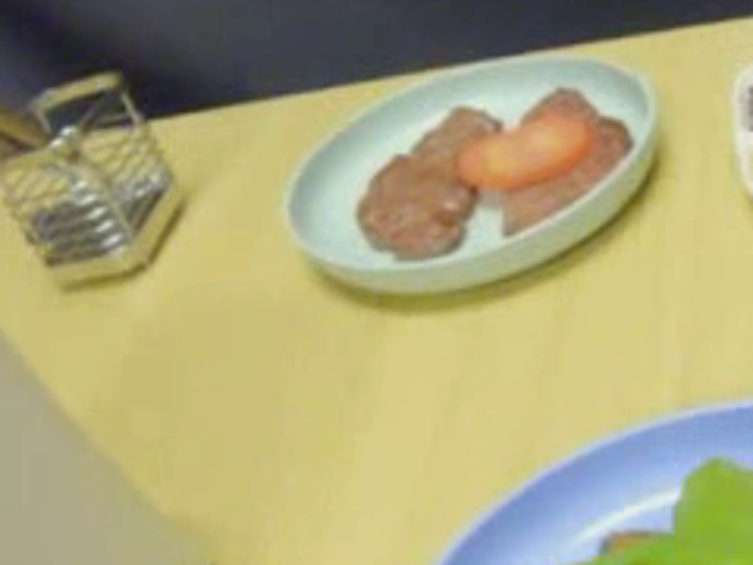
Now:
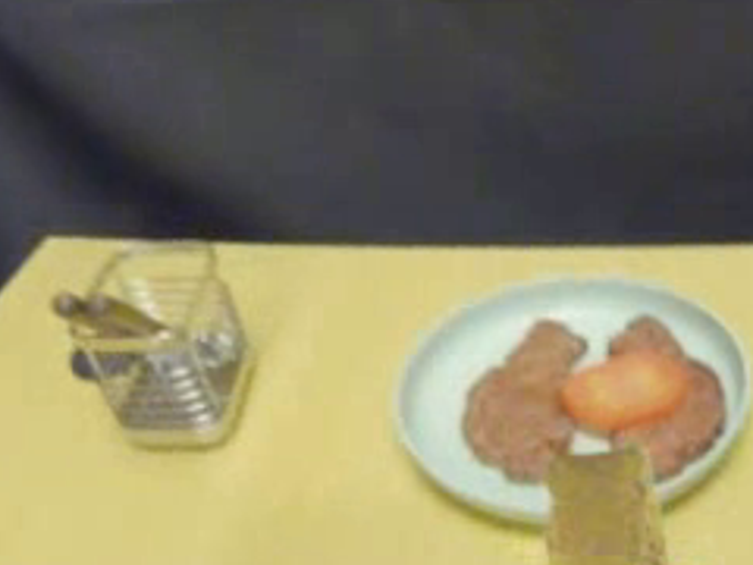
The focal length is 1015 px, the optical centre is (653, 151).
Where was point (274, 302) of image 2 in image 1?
[219, 148]
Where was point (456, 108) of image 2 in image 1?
out of view
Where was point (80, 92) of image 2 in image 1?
out of view
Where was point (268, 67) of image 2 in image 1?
out of view
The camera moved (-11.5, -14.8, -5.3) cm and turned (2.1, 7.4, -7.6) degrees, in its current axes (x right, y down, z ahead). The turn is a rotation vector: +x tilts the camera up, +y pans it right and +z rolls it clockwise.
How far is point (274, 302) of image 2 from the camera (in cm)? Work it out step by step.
Match in image 1: (219, 148)
Lens distortion: too large to triangulate
Depth ≈ 68.8 cm
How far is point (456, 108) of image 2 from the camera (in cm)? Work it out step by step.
Match in image 1: out of view, so can't triangulate
Depth ≈ 80.6 cm
